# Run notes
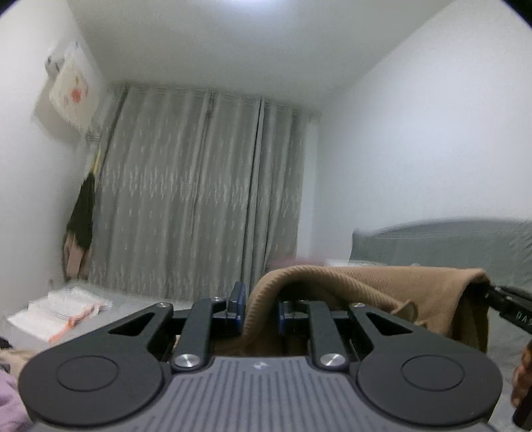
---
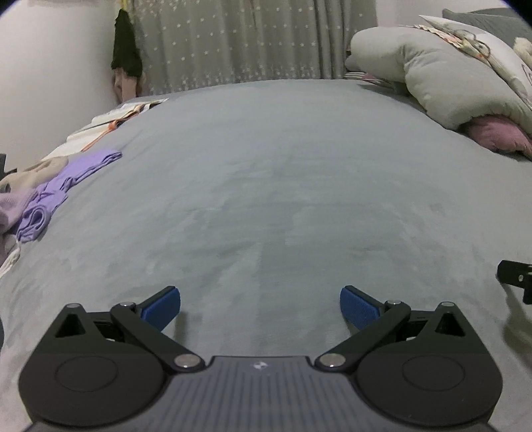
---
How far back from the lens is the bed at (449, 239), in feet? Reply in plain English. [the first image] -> About 2.6 feet.
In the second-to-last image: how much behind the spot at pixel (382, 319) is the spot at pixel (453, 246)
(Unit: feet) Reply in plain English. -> My estimate is 2.3 feet.
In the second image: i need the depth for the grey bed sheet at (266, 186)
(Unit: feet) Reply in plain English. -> Its depth is about 0.9 feet.
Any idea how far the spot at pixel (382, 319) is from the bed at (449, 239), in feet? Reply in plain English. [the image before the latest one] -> ~3.4 feet
